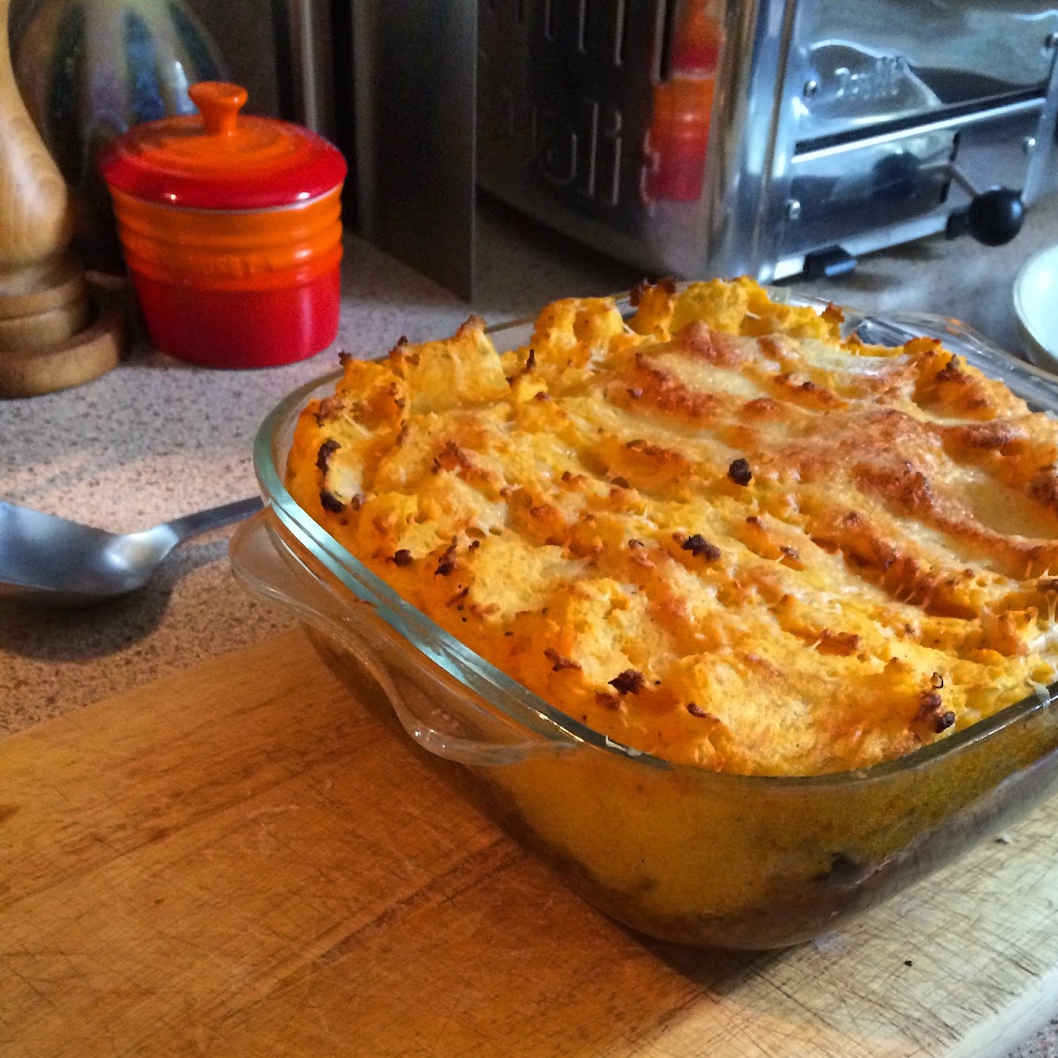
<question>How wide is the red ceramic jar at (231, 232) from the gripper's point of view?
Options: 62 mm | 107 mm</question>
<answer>107 mm</answer>
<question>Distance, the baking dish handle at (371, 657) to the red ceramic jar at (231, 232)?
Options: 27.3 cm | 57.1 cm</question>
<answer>27.3 cm</answer>
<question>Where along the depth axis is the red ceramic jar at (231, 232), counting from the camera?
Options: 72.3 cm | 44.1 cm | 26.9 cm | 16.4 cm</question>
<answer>72.3 cm</answer>
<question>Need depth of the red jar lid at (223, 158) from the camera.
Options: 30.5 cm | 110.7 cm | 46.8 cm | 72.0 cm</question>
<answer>72.0 cm</answer>
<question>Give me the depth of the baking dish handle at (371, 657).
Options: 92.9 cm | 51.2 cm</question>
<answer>51.2 cm</answer>
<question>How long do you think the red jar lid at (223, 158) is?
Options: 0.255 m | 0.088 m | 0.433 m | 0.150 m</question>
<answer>0.088 m</answer>
